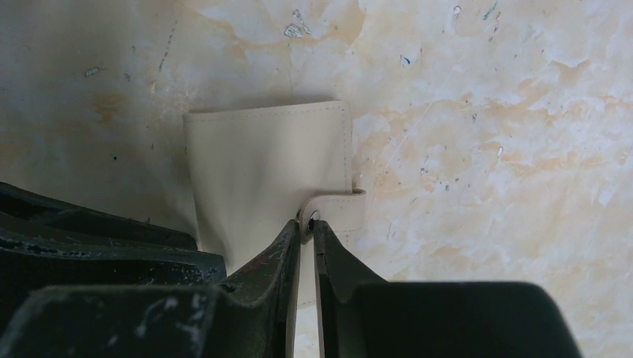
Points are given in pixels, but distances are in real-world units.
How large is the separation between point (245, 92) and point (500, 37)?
0.453ft

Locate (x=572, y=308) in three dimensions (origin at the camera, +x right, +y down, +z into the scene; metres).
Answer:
(0.206, 0.103, 0.258)

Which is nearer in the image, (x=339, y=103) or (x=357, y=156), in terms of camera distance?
(x=339, y=103)

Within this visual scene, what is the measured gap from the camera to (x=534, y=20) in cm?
17.3

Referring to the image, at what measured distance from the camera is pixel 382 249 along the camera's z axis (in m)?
0.194

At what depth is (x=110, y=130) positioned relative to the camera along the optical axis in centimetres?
14.0

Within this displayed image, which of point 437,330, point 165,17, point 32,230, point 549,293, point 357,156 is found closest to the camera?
point 437,330

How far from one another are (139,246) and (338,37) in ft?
0.401

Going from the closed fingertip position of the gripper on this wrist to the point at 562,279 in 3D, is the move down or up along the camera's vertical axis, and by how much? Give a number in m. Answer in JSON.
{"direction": "down", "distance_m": 0.055}

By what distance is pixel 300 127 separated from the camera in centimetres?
14.7

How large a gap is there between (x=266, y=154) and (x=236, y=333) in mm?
104

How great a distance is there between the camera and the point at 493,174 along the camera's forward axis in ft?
0.648

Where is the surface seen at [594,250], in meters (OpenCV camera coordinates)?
(0.211, 0.053, 0.243)

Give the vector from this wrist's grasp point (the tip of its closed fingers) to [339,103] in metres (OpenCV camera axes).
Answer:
(0.014, -0.057, 0.001)

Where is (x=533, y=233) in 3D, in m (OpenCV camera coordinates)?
(0.150, 0.036, 0.221)

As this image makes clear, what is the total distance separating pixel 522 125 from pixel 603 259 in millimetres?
148

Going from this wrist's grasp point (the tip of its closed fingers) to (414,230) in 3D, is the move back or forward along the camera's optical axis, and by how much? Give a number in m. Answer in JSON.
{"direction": "forward", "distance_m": 0.047}

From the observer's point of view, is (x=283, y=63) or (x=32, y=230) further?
(x=283, y=63)

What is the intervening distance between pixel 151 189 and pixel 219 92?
5.6 centimetres

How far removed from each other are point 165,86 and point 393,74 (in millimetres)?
108

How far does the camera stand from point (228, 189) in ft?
0.475

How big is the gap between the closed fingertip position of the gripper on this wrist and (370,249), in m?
0.060

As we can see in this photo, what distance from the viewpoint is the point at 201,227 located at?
152 millimetres

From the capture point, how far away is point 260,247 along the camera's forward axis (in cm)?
15.7

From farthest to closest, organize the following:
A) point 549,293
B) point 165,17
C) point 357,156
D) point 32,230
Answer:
point 549,293
point 357,156
point 165,17
point 32,230

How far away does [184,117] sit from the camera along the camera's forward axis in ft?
0.447

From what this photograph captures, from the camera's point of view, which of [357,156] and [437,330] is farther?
[357,156]
